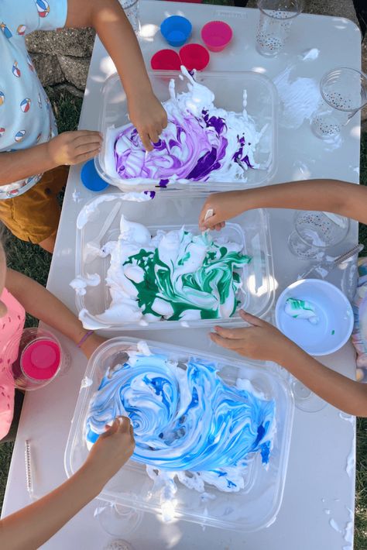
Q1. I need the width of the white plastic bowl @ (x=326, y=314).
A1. About 12.6 centimeters across.

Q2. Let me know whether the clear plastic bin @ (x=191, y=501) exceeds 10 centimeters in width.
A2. yes

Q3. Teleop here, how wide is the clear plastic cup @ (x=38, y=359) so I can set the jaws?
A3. The clear plastic cup @ (x=38, y=359): about 9.4 centimeters.

